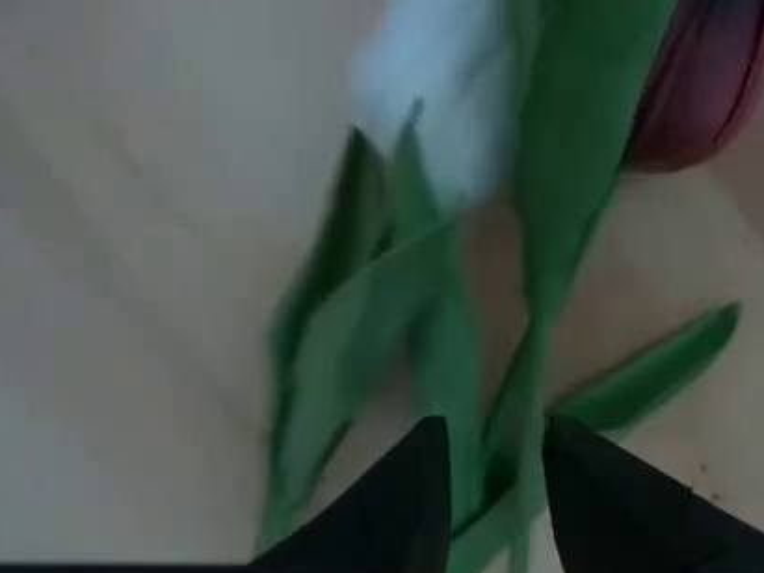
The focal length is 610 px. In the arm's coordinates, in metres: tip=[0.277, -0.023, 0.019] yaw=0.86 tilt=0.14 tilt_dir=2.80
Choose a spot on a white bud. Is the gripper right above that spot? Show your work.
White bud: pixel (432, 84)
Where the gripper would land: (500, 399)
Offset right in the image ≈ -0.014 m
Offset up in the image ≈ 0.061 m
Image right, in the arm's axes = (cos(yaw), sin(yaw)) = (cos(0.86), sin(0.86)) = (0.652, 0.758)
Image up, in the arm's axes = (-sin(yaw), cos(yaw)) = (-0.758, 0.652)
Move = offset right × image right + offset up × image up = -0.014 × (0.652, 0.758) + 0.061 × (-0.758, 0.652) = (-0.055, 0.029) m
New position = tip + move = (0.277, -0.023) + (-0.055, 0.029) = (0.222, 0.006) m
Length of the move = √((-0.055)² + 0.029²) = 0.062 m
Lined up (within 0.02 m)? 0.062 ≥ 0.02, so no
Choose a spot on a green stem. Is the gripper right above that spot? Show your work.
Green stem: pixel (530, 402)
Where the gripper would land: (500, 399)
Offset right in the image ≈ 0.006 m
Offset up in the image ≈ 0.000 m
Image right, in the arm's axes = (cos(yaw), sin(yaw)) = (cos(0.86), sin(0.86)) = (0.652, 0.758)
Image up, in the arm's axes = (-sin(yaw), cos(yaw)) = (-0.758, 0.652)
Move = offset right × image right + offset up × image up = 0.006 × (0.652, 0.758) + 0.000 × (-0.758, 0.652) = (0.004, 0.005) m
New position = tip + move = (0.277, -0.023) + (0.004, 0.005) = (0.281, -0.018) m
Length of the move = √(0.004² + 0.005²) = 0.006 m
Lined up (within 0.02 m)? 0.006 < 0.02, so yes
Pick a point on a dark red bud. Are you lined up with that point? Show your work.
Dark red bud: pixel (705, 75)
Where the gripper would land: (500, 399)
Offset right in the image ≈ 0.032 m
Offset up in the image ≈ 0.063 m
Image right, in the arm's axes = (cos(yaw), sin(yaw)) = (cos(0.86), sin(0.86)) = (0.652, 0.758)
Image up, in the arm's axes = (-sin(yaw), cos(yaw)) = (-0.758, 0.652)
Move = offset right × image right + offset up × image up = 0.032 × (0.652, 0.758) + 0.063 × (-0.758, 0.652) = (-0.027, 0.065) m
New position = tip + move = (0.277, -0.023) + (-0.027, 0.065) = (0.250, 0.042) m
Length of the move = √((-0.027)² + 0.065²) = 0.070 m
Lined up (within 0.02 m)? 0.070 ≥ 0.02, so no
